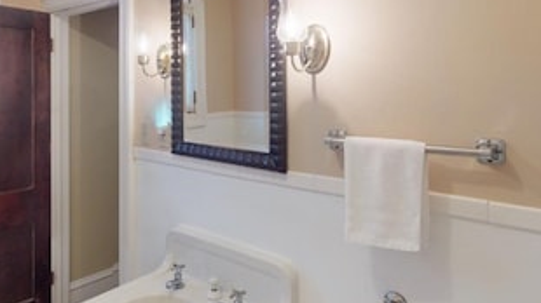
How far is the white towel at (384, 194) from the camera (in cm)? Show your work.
Endpoints: (384, 138), (384, 249)
Physical size ~ 30.3 cm
Size in the image = 249 - 138 = 111 px
Focal length ~ 440 px
Depth = focal length * physical size / size in the image = 440 * 30.3 / 111 = 120.1 cm
